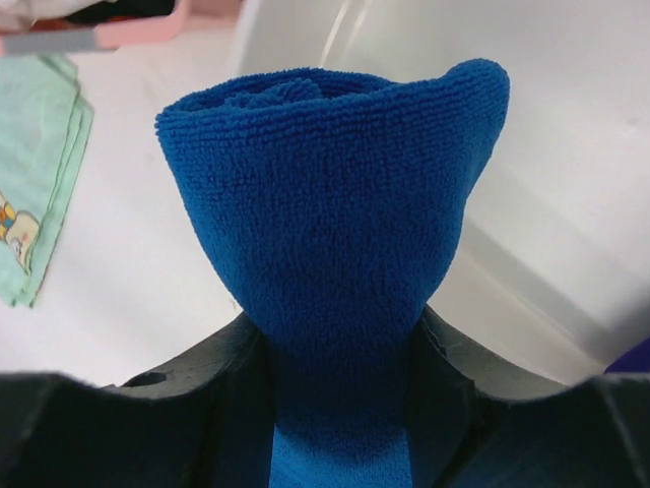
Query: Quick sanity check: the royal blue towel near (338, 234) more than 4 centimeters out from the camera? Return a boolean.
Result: True
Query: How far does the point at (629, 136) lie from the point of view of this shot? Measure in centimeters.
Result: 22.3 centimeters.
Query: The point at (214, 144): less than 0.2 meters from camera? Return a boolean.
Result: True
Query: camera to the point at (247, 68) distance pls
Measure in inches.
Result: It's about 12.0 inches away.
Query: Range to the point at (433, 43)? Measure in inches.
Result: Roughly 9.8 inches from the viewpoint.
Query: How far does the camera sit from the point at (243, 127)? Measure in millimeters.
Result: It's roughly 84 millimeters from the lens.
